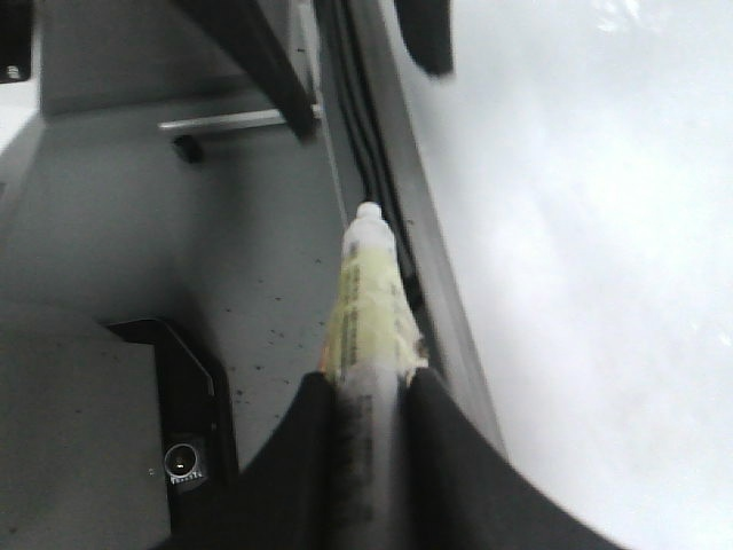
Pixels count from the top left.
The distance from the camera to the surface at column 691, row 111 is 8.7 inches.
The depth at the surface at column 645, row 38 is 9.2 inches.
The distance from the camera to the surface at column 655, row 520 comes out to 8.6 inches.
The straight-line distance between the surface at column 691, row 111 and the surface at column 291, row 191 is 41.5 inches.
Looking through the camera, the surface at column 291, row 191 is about 48.3 inches away.
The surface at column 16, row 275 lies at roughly 43.6 inches from the camera.
